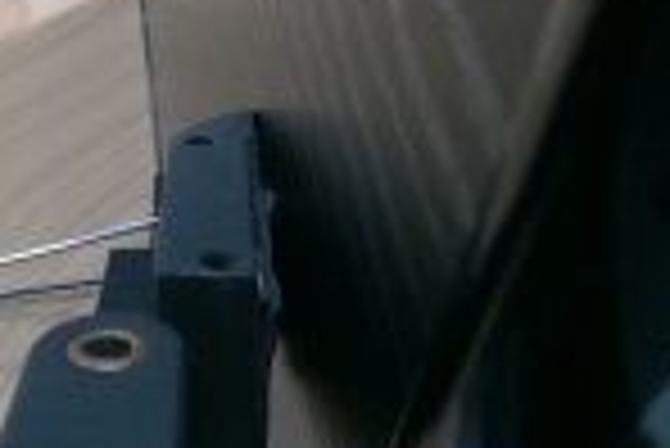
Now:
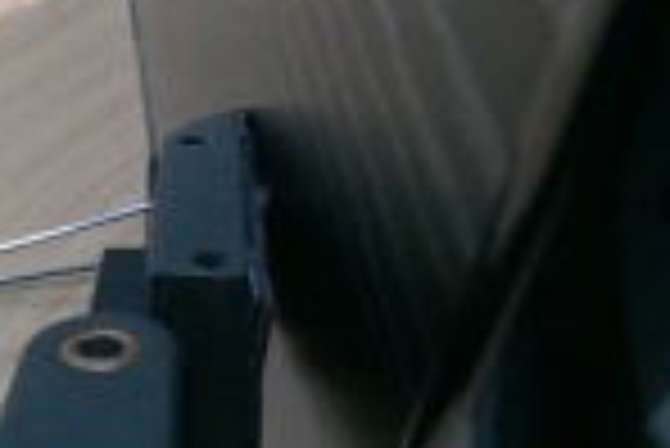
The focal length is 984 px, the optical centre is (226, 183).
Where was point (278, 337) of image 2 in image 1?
[281, 342]
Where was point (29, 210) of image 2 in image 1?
[33, 223]
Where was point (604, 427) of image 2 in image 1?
on the gripper
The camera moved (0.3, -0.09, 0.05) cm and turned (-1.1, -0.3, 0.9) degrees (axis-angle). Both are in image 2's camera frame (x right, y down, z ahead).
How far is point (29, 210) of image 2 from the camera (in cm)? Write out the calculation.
Match in image 1: (33, 223)
Lens distortion: small
Without the rotation = (33, 223) rotated by (1.1, 0.3, -0.9) degrees = (39, 207)
Parallax in x = 39 - 29 = 10 px
Pixels from centre = 39 - 226 = -187 px
Depth = (focal length * move right - pixels from centre * move ahead) / parallax = (984 * 0.3 - (-187) * 0.05) / 10 = (295.2 - (-9.35)) / 10 = 304.55 / 10 = 30.5 cm
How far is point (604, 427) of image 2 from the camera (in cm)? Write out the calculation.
Match in image 1: it moves with the camera, so can't triangulate
Depth by eye: about 6.5 cm
